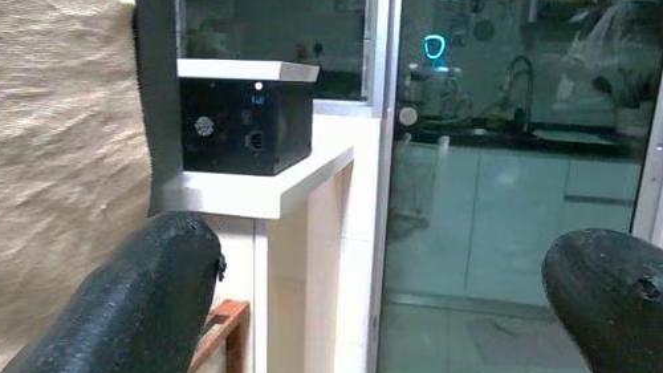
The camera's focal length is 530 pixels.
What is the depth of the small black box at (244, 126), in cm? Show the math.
Real span: about 13.0 cm
Opposite edges: (242, 173), (246, 80)
Span in the image = sqrt((246 - 242)^2 + (173 - 80)^2) = 93 px
Distance = focal length * real span / span in the image = 530 * 13.0 / 93 = 74.1 cm
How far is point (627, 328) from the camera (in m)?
0.08
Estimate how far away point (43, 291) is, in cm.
36.2
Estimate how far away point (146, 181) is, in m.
0.47
